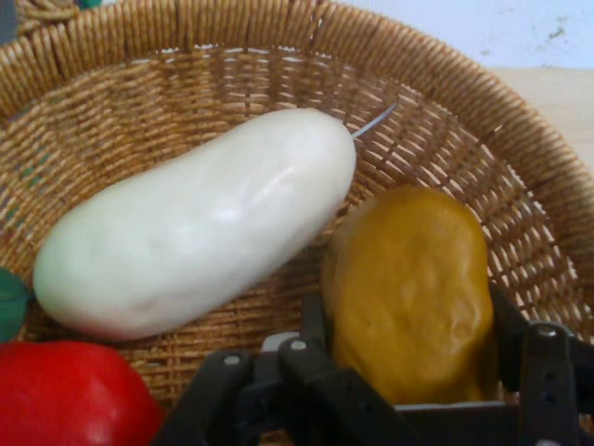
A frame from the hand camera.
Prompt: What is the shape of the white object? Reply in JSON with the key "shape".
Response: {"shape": "oblong"}

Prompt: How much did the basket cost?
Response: I can't tell from the photo.

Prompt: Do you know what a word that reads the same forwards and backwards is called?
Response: Yes, it is called a palindrome.

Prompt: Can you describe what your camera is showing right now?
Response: A woven basket holds several smooth, vegetable-like objects in different colours, with a black gripper around one of them.

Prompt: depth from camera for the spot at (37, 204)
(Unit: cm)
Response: 23

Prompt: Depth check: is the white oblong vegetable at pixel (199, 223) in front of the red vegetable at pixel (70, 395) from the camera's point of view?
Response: No.

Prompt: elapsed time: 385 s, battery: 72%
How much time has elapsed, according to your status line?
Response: The elapsed time is 385 seconds.

